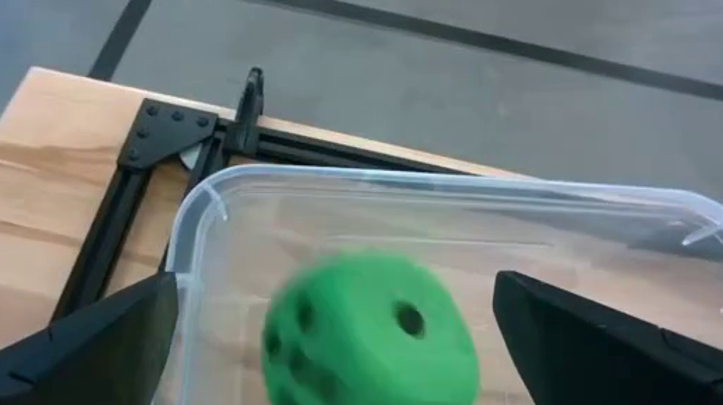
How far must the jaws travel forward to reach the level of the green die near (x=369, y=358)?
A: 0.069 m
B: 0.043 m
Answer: B
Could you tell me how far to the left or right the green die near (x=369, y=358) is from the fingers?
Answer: 0.017 m right.
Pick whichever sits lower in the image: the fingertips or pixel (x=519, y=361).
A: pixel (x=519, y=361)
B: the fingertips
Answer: A
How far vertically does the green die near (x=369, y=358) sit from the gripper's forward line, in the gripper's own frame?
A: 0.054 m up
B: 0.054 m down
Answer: B
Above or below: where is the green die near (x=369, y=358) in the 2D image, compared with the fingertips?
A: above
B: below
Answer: B
